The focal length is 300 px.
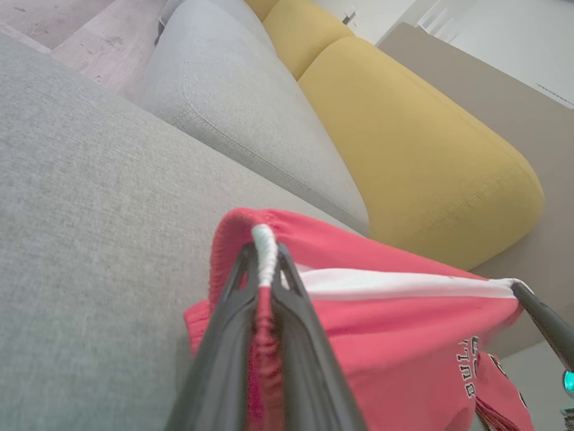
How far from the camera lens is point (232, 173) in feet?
1.054

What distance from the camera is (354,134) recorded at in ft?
3.396

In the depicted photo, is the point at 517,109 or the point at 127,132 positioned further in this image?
the point at 517,109

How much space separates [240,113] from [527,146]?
0.905 m

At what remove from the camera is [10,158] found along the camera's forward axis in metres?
0.142

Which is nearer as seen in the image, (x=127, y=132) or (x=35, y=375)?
(x=35, y=375)

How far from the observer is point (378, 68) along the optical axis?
3.674ft

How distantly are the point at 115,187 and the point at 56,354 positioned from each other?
0.106 m

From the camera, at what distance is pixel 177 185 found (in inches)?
8.87

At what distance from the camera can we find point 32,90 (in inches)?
7.45

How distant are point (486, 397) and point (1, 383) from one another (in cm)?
46.4

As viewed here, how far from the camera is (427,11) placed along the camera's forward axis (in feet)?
5.416

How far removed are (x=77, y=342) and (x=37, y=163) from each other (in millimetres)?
103

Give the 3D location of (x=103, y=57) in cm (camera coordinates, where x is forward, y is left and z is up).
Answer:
(103.1, 66.4, 57.4)

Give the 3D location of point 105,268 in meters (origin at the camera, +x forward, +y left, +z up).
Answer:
(0.140, 0.091, -0.027)

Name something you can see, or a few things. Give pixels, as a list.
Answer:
- elastic waistband (265, 251)

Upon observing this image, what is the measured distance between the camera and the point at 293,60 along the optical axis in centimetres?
161.5
